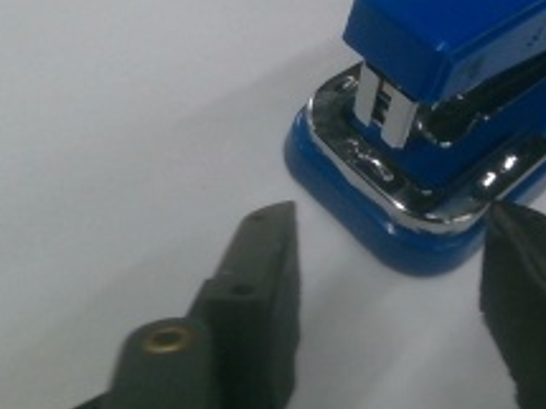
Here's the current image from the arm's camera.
[request] Is the spot at pixel (387, 275) less than 0.2 metres from the camera?
[reply] yes
[request] Report the depth value at the spot at pixel (275, 85). Answer in a sentence.
[reply] The distance between the lens and the spot at pixel (275, 85) is 0.168 metres.
[request] Looking at this photo, what's the depth of the stapler at (491, 72)? Answer in a sentence.
[reply] From the look of it, the stapler at (491, 72) is 0.111 metres from the camera.
